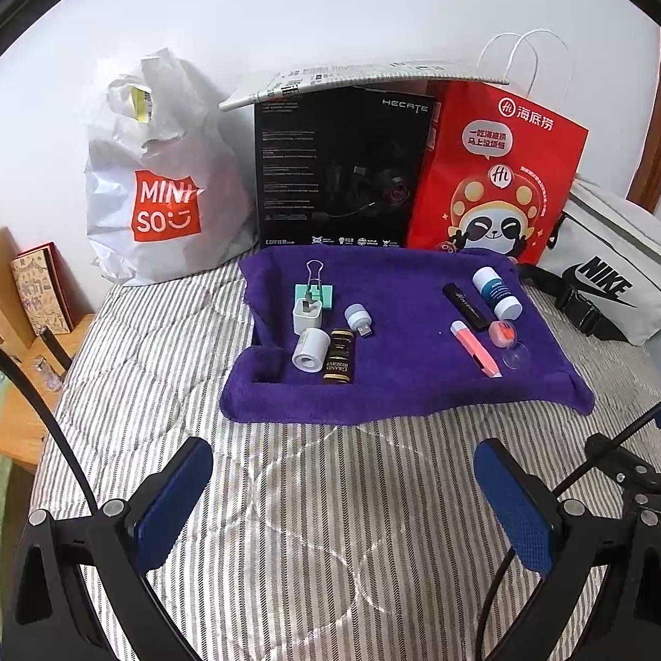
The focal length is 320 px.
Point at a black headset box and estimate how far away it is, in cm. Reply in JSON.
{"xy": [338, 154], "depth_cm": 32.7}
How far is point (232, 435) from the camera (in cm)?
25.2
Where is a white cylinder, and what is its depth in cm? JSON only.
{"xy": [312, 344], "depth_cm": 28.5}
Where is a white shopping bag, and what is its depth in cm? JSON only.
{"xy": [167, 200], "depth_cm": 27.2}
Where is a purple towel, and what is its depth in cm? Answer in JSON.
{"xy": [412, 367], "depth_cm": 30.9}
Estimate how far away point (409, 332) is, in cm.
34.0
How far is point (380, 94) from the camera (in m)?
0.269
